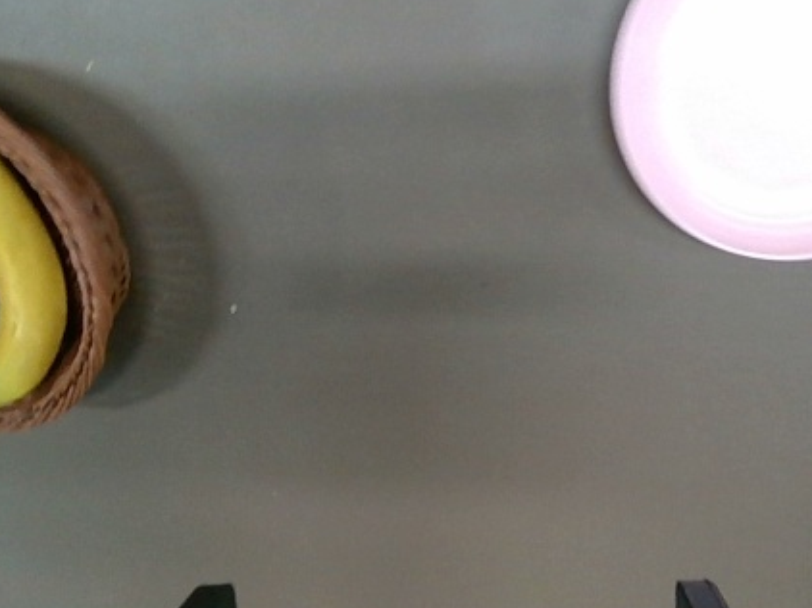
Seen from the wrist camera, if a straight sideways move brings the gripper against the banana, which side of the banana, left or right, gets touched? right
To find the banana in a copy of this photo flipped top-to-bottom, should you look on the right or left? left
